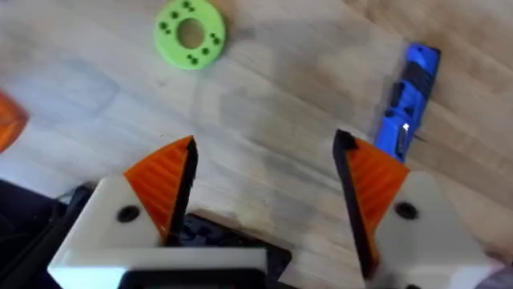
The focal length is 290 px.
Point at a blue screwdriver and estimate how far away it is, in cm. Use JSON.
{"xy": [406, 99], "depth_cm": 41.3}
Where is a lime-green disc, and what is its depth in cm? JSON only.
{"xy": [190, 33], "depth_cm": 39.5}
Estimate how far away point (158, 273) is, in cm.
11.4
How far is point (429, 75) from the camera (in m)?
0.409
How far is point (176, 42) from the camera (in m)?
0.389
